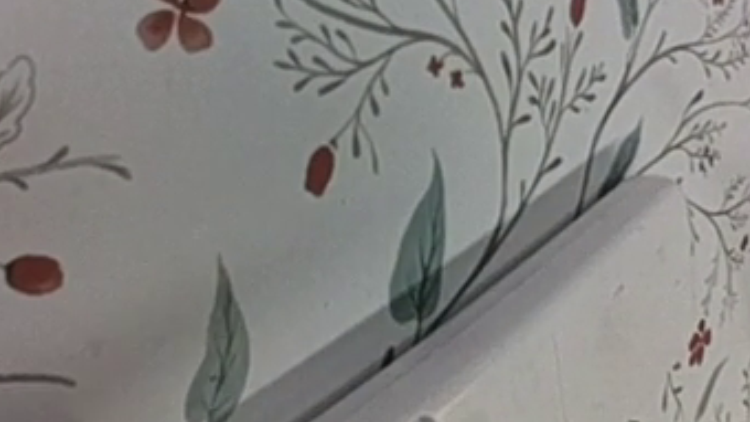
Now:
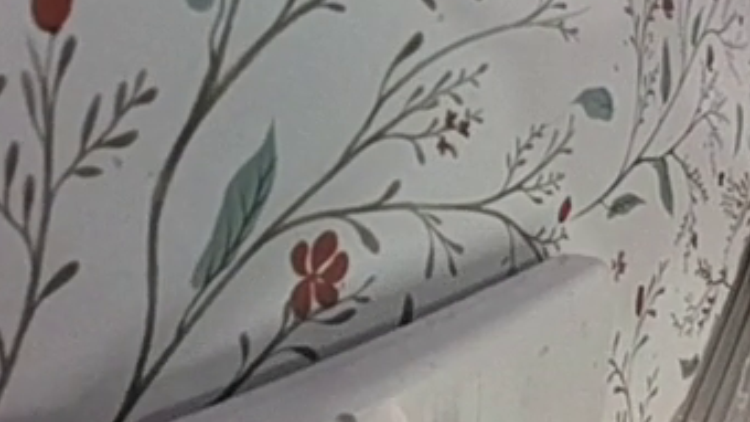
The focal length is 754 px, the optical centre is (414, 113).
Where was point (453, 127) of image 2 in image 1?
[706, 156]
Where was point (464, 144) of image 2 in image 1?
[709, 170]
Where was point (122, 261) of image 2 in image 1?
[577, 167]
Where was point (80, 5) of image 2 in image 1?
[586, 15]
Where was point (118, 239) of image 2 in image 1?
[578, 153]
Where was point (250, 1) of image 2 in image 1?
[643, 41]
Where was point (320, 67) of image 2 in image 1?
[663, 92]
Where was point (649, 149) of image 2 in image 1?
out of view
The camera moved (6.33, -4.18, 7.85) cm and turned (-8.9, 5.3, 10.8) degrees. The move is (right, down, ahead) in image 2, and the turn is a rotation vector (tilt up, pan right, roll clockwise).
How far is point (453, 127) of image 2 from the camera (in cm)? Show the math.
Same point in image 1: (706, 156)
Lens distortion: too large to triangulate
Depth by eye ≈ 16.2 cm
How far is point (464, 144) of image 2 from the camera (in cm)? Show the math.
Same point in image 1: (709, 170)
Lens distortion: too large to triangulate
Depth by eye ≈ 16.5 cm
